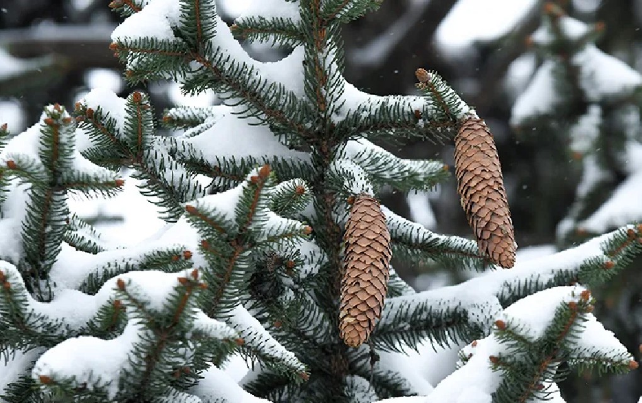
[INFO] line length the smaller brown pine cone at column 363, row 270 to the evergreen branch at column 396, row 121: 18 cm
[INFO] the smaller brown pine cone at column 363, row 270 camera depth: 92 cm
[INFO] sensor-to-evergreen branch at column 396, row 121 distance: 105 cm
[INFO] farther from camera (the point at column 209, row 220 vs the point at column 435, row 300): the point at column 435, row 300
